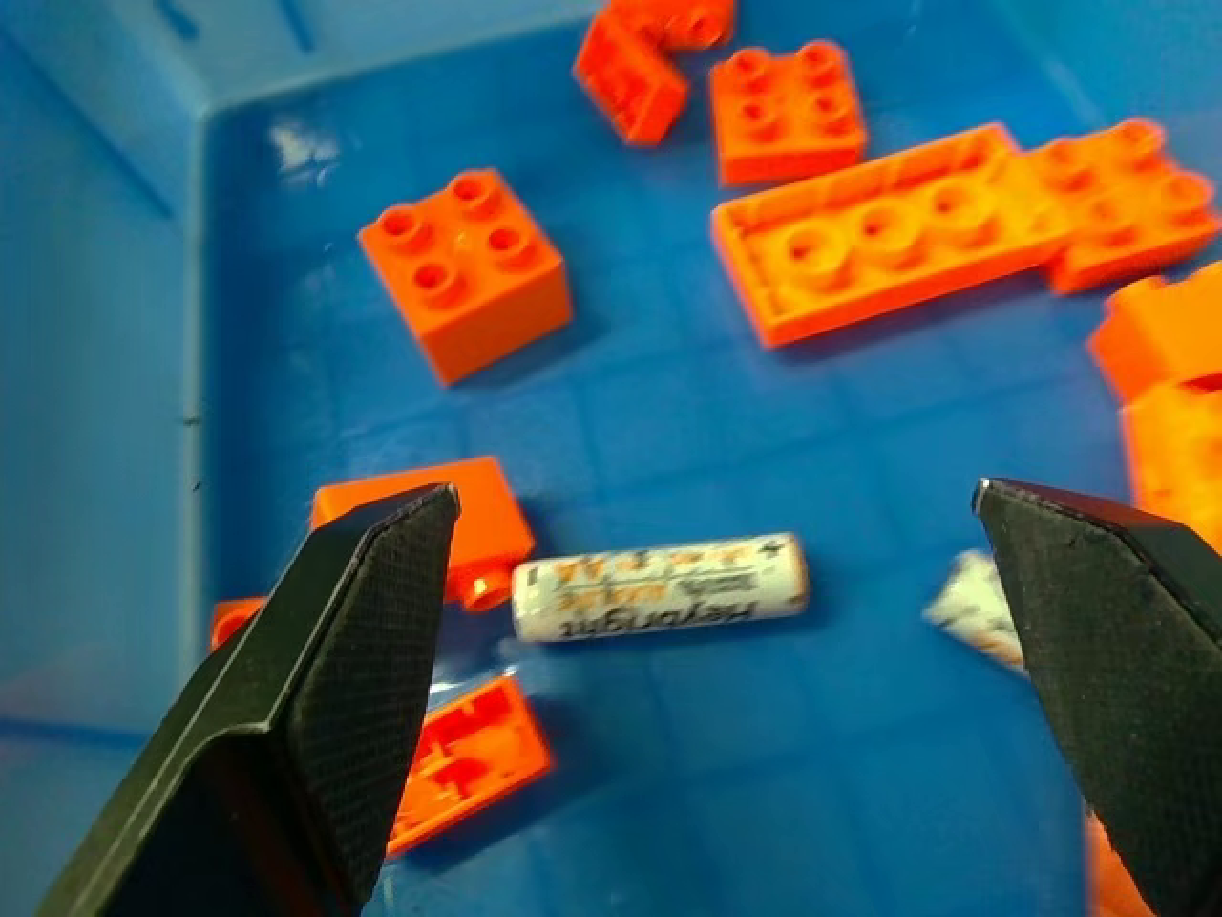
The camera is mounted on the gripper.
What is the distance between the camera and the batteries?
About 5.1 in.
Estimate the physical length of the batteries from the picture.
About 2.0 in.
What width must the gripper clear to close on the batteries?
About 0.6 in.
